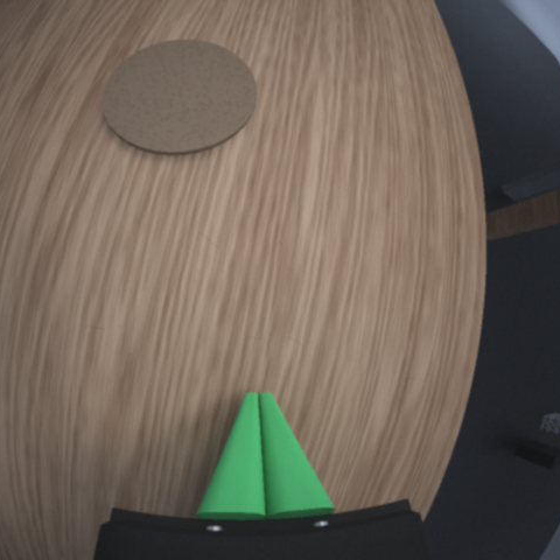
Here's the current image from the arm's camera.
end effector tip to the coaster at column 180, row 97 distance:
0.163 m
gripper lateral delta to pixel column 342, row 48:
0.066 m to the right
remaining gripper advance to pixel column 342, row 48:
0.143 m
